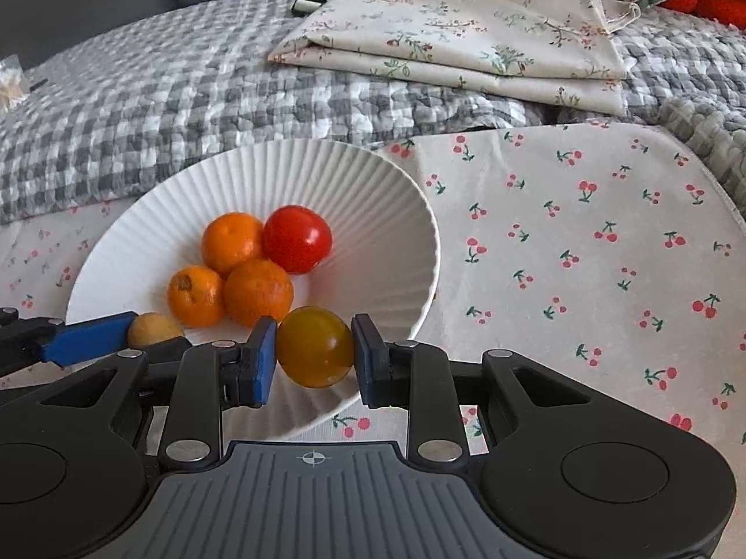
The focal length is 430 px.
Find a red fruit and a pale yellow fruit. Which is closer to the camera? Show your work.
Red fruit: pixel (296, 235), depth ≈ 23.3 cm
Pale yellow fruit: pixel (149, 329), depth ≈ 18.7 cm
Comparison: 18.7 < 23.3
Closer to the camera: pale yellow fruit
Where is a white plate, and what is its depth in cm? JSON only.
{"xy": [379, 269], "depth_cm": 21.9}
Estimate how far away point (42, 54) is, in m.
0.82
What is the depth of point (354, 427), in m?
0.18
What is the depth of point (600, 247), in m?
0.21
